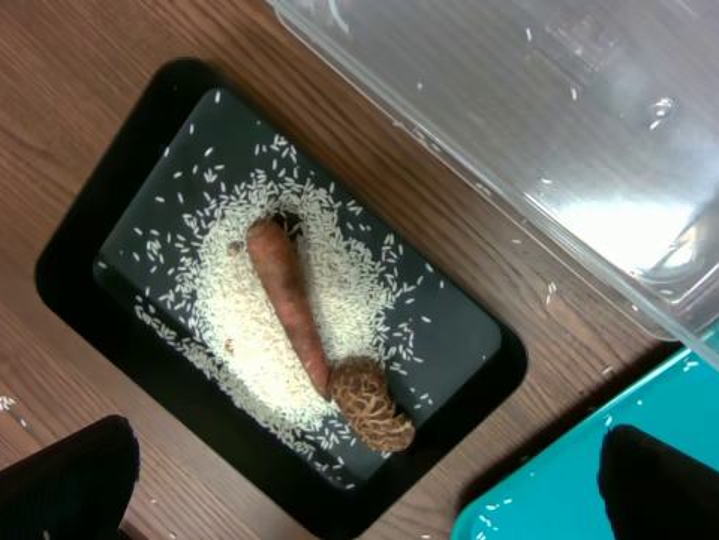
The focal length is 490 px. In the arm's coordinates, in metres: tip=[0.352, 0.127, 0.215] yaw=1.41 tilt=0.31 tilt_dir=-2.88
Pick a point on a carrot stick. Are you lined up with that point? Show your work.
Carrot stick: at (267, 239)
Going straight down, the gripper lands at: (414, 267)
Offset right in the picture ≈ -0.088 m
Offset up in the picture ≈ 0.018 m
Picture right, in the arm's axes = (cos(yaw), sin(yaw)) = (cos(1.41), sin(1.41)) = (0.160, 0.987)
Picture up, in the arm's axes = (-sin(yaw), cos(yaw)) = (-0.987, 0.160)
Move = offset right × picture right + offset up × picture up = -0.088 × (0.160, 0.987) + 0.018 × (-0.987, 0.160) = (-0.032, -0.084) m
Target = tip + move = (0.352, 0.127) + (-0.032, -0.084) = (0.320, 0.043) m
Length of the move = √((-0.032)² + (-0.084)²) = 0.090 m
Lined up (within 0.02 m)? 0.090 ≥ 0.02, so no
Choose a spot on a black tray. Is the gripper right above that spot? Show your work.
Black tray: at (336, 492)
Going straight down, the gripper lands at: (414, 267)
Offset right in the picture ≈ -0.051 m
Offset up in the picture ≈ -0.164 m
Picture right, in the arm's axes = (cos(yaw), sin(yaw)) = (cos(1.41), sin(1.41)) = (0.160, 0.987)
Picture up, in the arm's axes = (-sin(yaw), cos(yaw)) = (-0.987, 0.160)
Move = offset right × picture right + offset up × picture up = -0.051 × (0.160, 0.987) + (-0.164) × (-0.987, 0.160) = (0.154, -0.077) m
Target = tip + move = (0.352, 0.127) + (0.154, -0.077) = (0.506, 0.050) m
Length of the move = √(0.154² + (-0.077)²) = 0.172 m
Lined up (within 0.02 m)? 0.172 ≥ 0.02, so no
